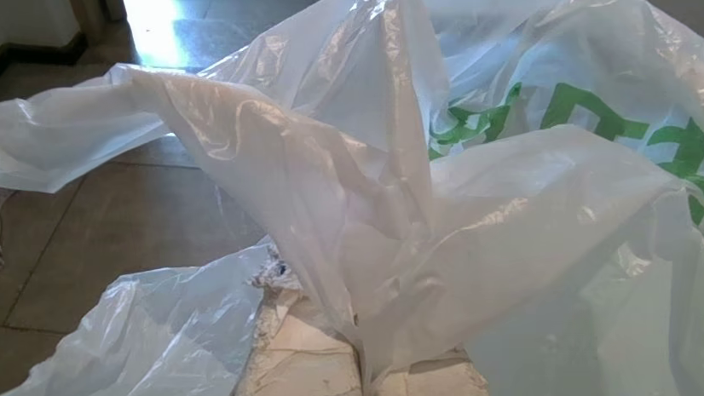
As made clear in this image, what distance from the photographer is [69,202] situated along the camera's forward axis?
3.385 ft

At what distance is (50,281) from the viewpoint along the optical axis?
0.90 m

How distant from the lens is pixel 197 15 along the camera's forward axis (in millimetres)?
1606

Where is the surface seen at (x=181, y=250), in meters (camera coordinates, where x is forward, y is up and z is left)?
(0.963, -0.095, 0.307)

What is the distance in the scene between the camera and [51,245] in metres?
0.95

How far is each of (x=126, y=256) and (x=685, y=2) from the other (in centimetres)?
124.0

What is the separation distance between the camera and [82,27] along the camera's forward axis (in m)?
1.42

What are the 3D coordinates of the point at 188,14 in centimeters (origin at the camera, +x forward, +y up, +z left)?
(160.5, 54.0, 48.1)

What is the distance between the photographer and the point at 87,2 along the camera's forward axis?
1401mm

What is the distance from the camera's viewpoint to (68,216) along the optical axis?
3.309 feet

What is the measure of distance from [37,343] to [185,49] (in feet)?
2.96

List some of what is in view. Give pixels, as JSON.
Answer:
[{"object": "trash bag", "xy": [511, 205]}]

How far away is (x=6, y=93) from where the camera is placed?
1290 millimetres
